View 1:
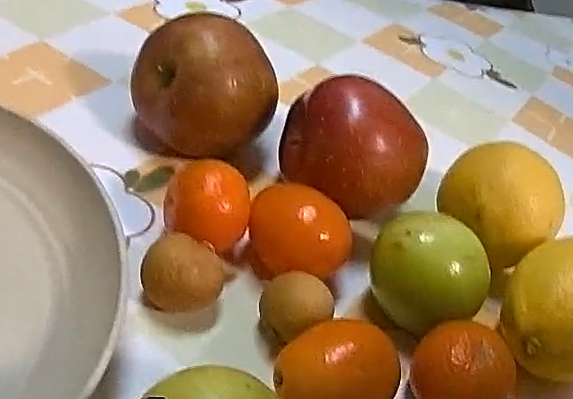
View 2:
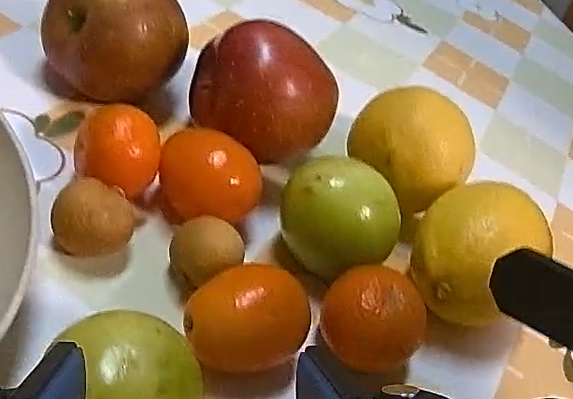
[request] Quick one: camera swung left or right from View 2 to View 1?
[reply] Left
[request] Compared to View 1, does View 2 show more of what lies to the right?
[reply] Yes
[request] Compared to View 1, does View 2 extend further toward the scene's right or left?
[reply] Right
